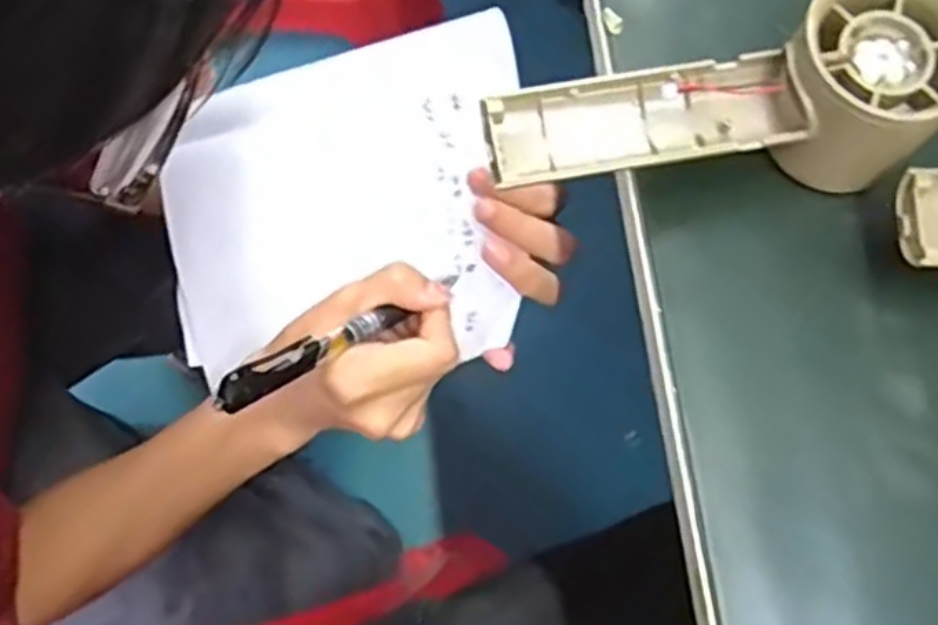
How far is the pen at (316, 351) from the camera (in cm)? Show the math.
Opposite edges: (215, 403), (399, 306)
Physical span across the line of sight ≈ 9.7 cm
Apparent span = √((399 − 215)² + (403 − 306)²) = 208 px
Focal length ≈ 840 px
Depth = focal length × physical span ÷ apparent span = 840 × 9.7 ÷ 208 = 39.2 cm
